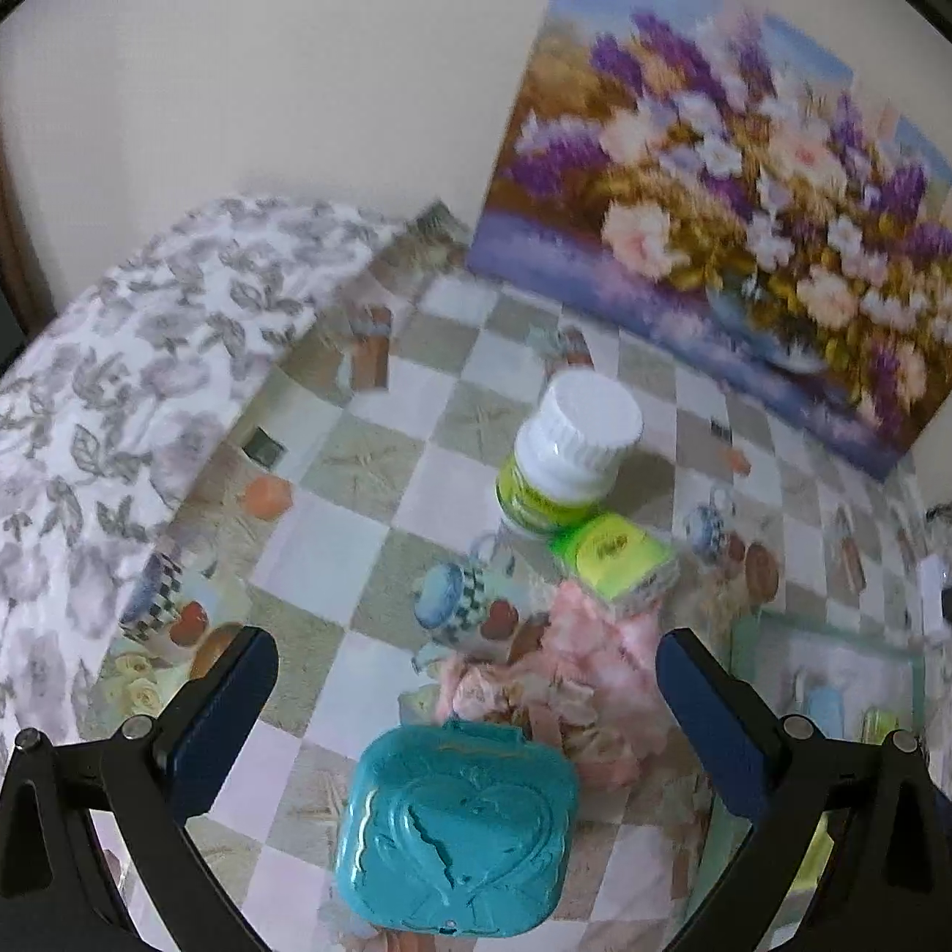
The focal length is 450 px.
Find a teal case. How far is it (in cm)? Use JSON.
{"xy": [455, 834], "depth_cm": 11.9}
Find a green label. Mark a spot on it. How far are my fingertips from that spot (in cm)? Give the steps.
Where the fingertips would meet: pixel (462, 620), depth ≈ 13.1 cm
Green label: pixel (521, 500), depth ≈ 24.6 cm
Ahead = object depth - fingertip depth = 24.6 - 13.1 = 11.5 cm
Right of the fingertips ≈ 3.2 cm
Down from the fingertips ≈ -3.6 cm
Straight-line distance = sqrt(ahead^2 + right^2 + down^2) = sqrt(11.5^2 + 3.2^2 + (-3.6)^2) = 12.5 cm
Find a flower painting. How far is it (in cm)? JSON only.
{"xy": [704, 183], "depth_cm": 28.0}
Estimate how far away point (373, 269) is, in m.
0.348
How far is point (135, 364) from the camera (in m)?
0.288
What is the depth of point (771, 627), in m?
0.261
